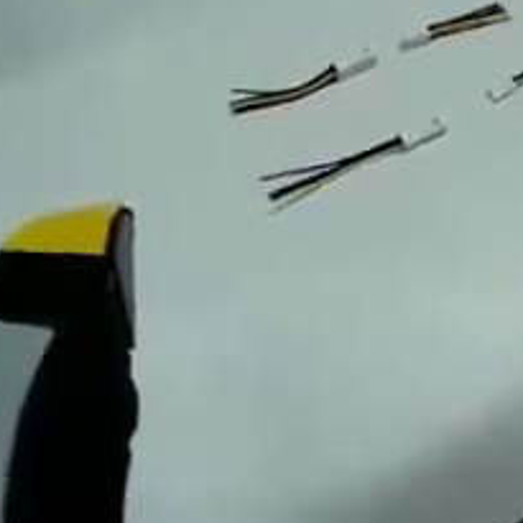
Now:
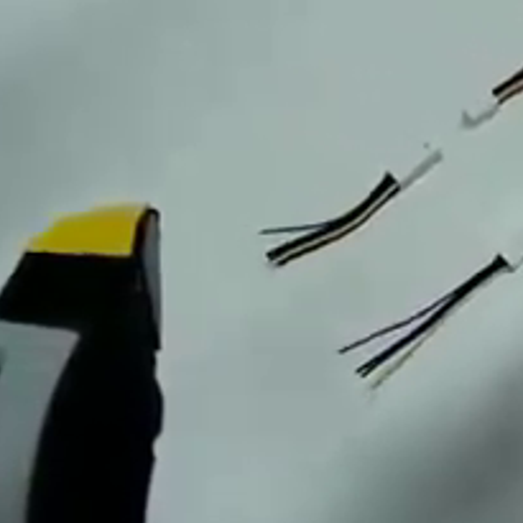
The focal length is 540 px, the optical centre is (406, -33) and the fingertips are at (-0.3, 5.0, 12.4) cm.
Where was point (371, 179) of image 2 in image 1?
[320, 67]
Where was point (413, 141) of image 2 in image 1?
[358, 44]
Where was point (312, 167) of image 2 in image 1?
[279, 53]
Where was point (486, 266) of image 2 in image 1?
[385, 141]
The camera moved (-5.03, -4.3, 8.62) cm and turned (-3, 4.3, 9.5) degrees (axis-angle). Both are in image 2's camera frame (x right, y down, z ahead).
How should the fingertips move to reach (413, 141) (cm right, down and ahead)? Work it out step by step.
In image 1: (358, 44)
Lens distortion: small
Corrected for the turn = (358, 44) rotated by (3, -4.3, -9.5) degrees = (329, 26)
Shift in y = 26 - 141 = -115 px
Pixels from centre = 26 - (-33) = 59 px
Depth = (focal length * move down - pixels from centre * move ahead) / shift = (540 * (-4.3) - 59 * 8.62) / (-115) = (-2322 - 508.58) / (-115) = -2830.58 / (-115) = 24.6 cm
Right of the camera ≈ 0.3 cm
Down from the camera ≈ 8.2 cm
From the fingertips = (right, down, depth) - fingertips = (0.3, 8.2, 24.6) - (-0.3, 5.0, 12.4) = (0.6, 3.2, 12.2) cm
Would closing now pinch that exact spot? no
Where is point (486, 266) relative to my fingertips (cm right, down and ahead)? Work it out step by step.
In image 1: (385, 141)
Lens distortion: too large to triangulate
Estimated depth ≈ 20.1 cm
Right of the camera ≈ 3.4 cm
Down from the camera ≈ 12.6 cm
From the fingertips = (right, down, depth) - fingertips = (3.4, 12.6, 20.1) - (-0.3, 5.0, 12.4) = (3.7, 7.6, 7.7) cm
Would closing now pinch that exact spot? no
